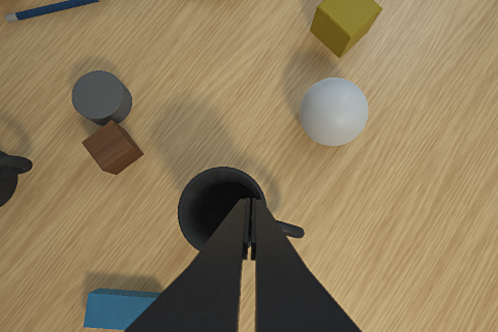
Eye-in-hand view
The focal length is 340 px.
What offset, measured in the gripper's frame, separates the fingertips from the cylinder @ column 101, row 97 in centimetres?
15 centimetres to the left; 2 centimetres up; 21 centimetres forward

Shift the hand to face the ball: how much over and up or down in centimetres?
7 centimetres to the right; 1 centimetre up

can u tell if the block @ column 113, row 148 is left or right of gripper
left

